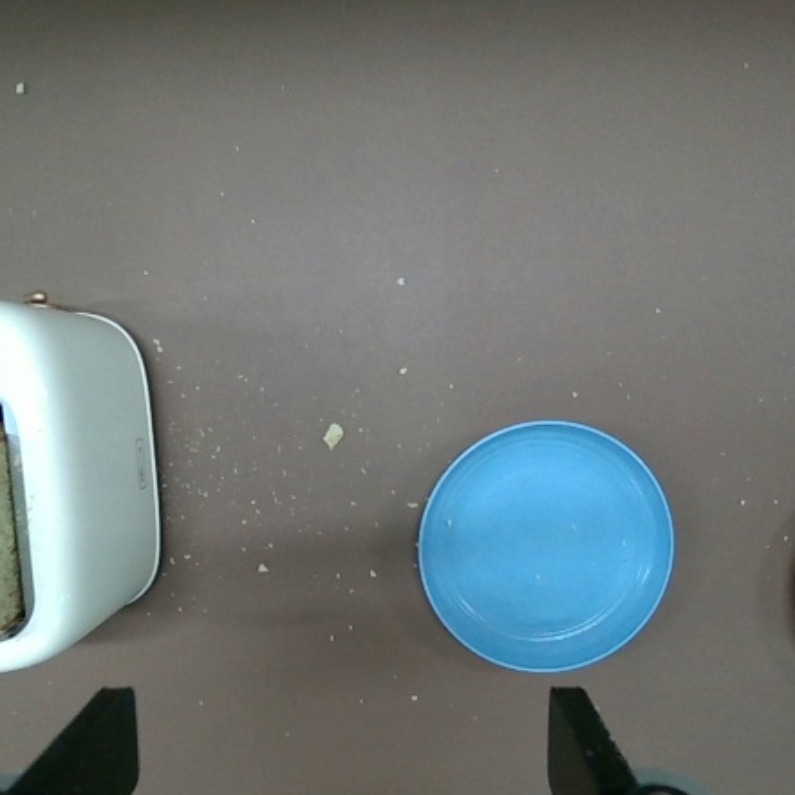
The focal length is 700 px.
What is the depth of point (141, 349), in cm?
55.2
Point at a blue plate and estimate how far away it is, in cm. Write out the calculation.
Location: (546, 533)
Opposite edges: (420, 546), (673, 546)
Apparent size = 673 - 420 = 253 px
Physical size ≈ 19.6 cm
Distance from the camera = focal length · physical size / apparent size = 700 · 19.6 / 253 = 54.2 cm
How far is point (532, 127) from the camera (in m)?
0.539
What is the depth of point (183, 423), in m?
0.556
